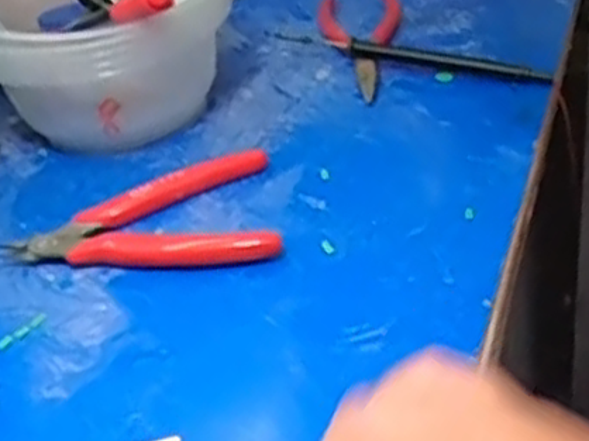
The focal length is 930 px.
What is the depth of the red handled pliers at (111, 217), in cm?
42.6
